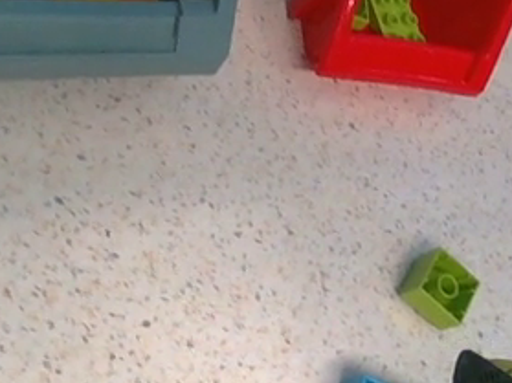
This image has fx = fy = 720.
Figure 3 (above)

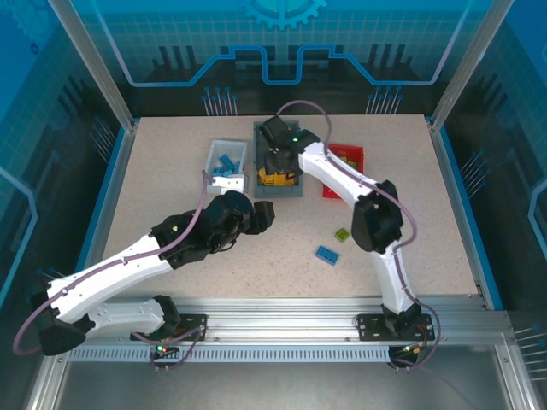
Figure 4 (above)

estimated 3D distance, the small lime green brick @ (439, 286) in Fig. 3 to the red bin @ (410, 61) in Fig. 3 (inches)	5.3
